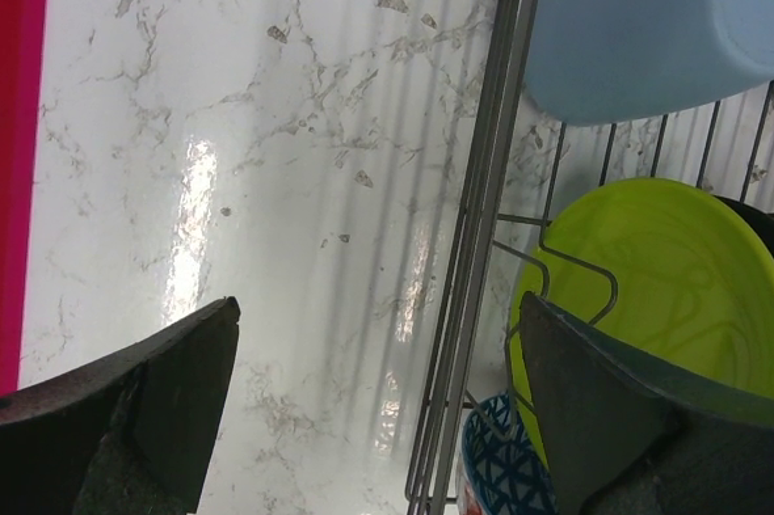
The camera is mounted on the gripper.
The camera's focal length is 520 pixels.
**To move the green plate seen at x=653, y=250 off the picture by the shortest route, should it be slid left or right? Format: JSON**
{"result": "right"}

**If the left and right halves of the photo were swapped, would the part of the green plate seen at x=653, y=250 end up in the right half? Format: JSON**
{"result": "no"}

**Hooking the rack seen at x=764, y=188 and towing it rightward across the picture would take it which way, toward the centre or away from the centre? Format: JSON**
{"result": "away from the centre"}

